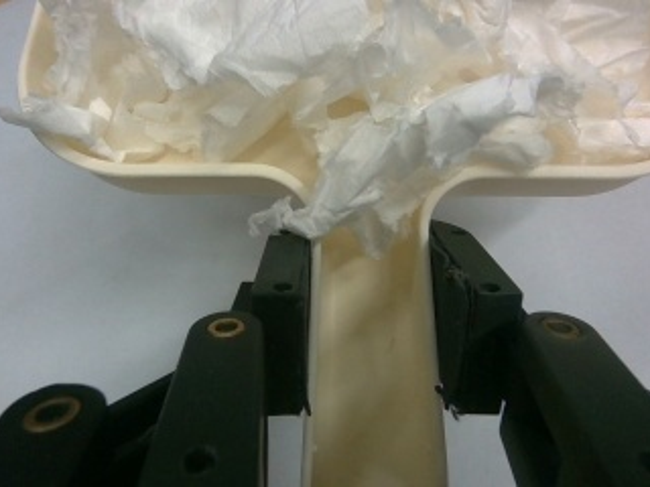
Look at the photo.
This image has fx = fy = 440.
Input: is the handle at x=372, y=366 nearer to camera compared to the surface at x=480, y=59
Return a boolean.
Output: true
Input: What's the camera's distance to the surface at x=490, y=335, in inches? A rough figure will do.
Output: 3 inches
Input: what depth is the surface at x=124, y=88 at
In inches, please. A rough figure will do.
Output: 4 inches
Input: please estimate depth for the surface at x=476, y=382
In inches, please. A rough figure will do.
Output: 3 inches
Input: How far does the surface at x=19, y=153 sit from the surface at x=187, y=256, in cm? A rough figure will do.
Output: 12 centimeters
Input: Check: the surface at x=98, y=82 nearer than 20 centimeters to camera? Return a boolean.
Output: true
